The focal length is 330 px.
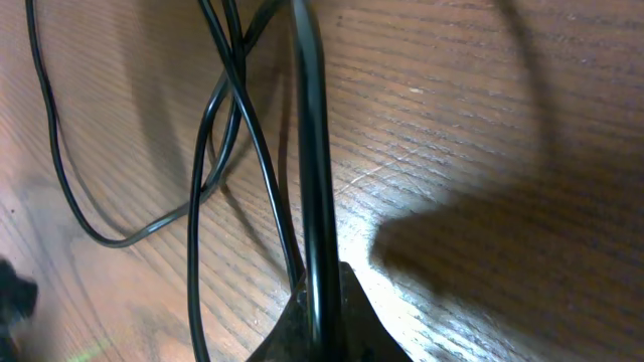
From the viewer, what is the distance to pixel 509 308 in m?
0.090

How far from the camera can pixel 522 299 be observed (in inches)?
3.46

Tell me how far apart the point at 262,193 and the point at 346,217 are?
0.040 meters

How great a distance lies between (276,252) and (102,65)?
0.556 ft

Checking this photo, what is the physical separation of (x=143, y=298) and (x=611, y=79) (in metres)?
0.226

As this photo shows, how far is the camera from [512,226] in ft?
0.290

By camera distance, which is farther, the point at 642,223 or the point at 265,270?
the point at 265,270

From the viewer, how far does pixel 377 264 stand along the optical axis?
0.110 m

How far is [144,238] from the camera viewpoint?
18.6 cm

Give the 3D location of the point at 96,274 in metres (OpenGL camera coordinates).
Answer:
(-0.151, -0.064, -0.219)

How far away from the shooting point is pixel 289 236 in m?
0.125

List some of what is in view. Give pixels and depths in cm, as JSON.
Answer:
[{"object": "worktop", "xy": [454, 120], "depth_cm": 9.5}]

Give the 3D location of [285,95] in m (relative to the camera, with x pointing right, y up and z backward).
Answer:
(-0.013, 0.033, -0.127)

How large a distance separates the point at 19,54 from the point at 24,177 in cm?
10.4

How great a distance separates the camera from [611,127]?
77mm

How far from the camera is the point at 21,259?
0.962 feet

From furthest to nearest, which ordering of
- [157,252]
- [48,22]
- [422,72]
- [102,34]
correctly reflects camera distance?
[48,22] → [102,34] → [157,252] → [422,72]

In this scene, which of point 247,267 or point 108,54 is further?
point 108,54
